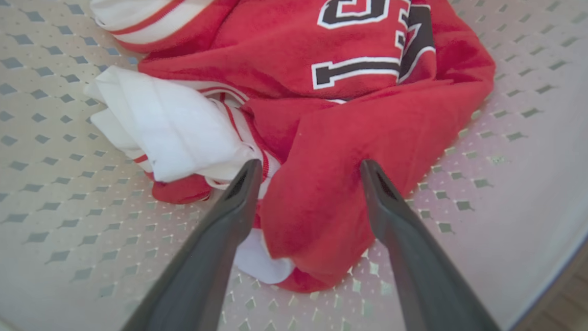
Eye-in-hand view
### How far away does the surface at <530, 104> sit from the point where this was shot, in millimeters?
roughly 96 mm

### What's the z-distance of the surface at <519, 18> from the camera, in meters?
roughly 0.112 m

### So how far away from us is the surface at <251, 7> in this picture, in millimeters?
roughly 126 mm

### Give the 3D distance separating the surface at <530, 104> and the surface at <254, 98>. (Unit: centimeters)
roughly 13.3 cm

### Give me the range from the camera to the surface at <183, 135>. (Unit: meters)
roughly 0.131 m

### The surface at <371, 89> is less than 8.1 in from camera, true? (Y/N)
Y

